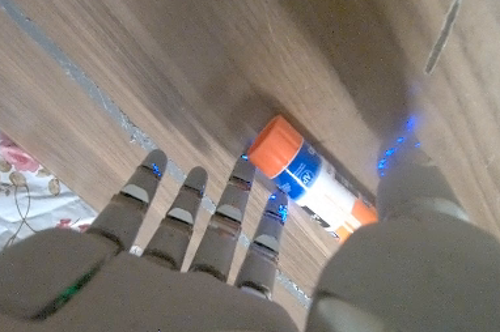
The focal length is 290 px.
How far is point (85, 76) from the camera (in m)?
0.21
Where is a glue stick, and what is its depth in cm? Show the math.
Pixel: (283, 154)
Opposite edges: (294, 200), (330, 164)
Size in pixels = sqrt((330 - 294)**2 + (200 - 164)**2) = 51 px
Actual size ~ 2.5 cm
Distance = focal length * actual size / size in pixels = 290 * 2.5 / 51 = 14.2 cm
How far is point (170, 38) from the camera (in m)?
0.15
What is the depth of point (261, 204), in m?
0.22
